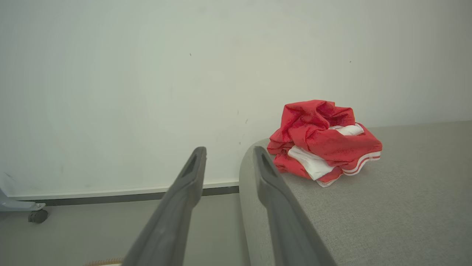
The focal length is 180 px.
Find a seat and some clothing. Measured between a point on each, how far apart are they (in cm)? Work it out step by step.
Seat: pixel (387, 214), depth: about 26.2 cm
Clothing: pixel (320, 140), depth: about 30.7 cm
Offset in the image plane: about 14.0 cm
Depth offset = 30.7 - 26.2 = 4.5 cm
Straight-line distance = sqrt(offset in the image plane^2 + depth offset^2) = sqrt(14.0^2 + 4.5^2) = 14.7 cm
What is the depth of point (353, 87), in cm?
65.5
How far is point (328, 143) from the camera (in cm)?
30.4
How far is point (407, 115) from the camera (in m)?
0.715
